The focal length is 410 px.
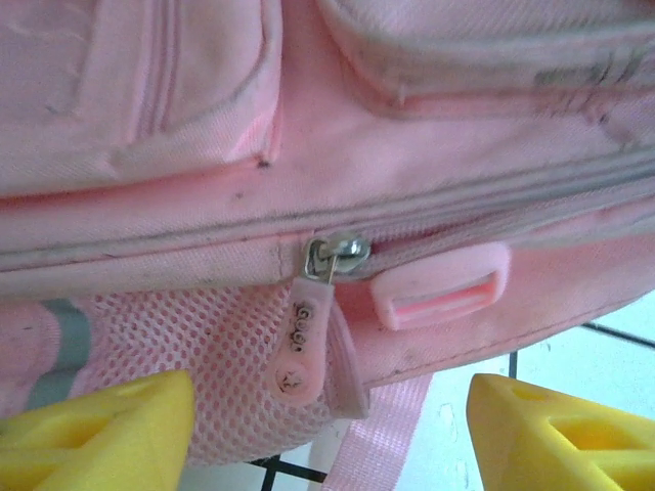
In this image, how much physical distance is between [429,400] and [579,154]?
4.83 inches

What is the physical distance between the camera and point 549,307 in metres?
0.117

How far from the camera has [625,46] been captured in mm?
99

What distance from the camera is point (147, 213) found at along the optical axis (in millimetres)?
102

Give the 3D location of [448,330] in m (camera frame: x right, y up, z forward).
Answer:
(0.037, -0.025, 0.120)

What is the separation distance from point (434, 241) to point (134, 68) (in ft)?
0.310

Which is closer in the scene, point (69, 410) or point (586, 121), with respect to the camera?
point (69, 410)

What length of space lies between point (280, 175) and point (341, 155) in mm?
17

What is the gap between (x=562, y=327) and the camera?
11.9cm

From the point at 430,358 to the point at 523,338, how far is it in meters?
0.028

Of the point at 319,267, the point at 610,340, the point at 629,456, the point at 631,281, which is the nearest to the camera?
the point at 629,456

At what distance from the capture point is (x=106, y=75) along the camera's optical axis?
11.2cm

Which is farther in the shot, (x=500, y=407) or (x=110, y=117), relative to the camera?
(x=110, y=117)

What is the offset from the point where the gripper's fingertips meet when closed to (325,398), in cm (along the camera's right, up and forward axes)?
(-0.1, -0.7, 1.8)

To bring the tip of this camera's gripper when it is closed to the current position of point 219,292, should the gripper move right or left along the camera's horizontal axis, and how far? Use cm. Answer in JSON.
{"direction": "left", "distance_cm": 3.0}

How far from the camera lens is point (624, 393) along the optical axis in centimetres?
20.0

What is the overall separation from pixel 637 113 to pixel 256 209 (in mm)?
104

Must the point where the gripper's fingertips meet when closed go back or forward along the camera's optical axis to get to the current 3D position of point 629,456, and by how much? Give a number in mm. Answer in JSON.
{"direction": "back", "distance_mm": 34}

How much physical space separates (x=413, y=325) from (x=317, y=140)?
5.7cm

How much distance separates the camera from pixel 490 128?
0.108 metres

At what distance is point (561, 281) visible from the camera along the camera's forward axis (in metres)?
0.115

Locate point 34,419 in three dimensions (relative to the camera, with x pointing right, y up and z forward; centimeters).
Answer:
(-5.0, -3.0, 6.9)

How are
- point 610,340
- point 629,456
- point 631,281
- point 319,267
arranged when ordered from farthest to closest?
1. point 610,340
2. point 631,281
3. point 319,267
4. point 629,456

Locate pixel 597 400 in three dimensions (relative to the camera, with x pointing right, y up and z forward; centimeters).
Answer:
(13.3, -7.5, 19.6)

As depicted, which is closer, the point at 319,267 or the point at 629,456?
the point at 629,456

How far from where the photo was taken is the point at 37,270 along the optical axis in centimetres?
10.1

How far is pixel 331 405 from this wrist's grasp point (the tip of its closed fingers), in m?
0.022
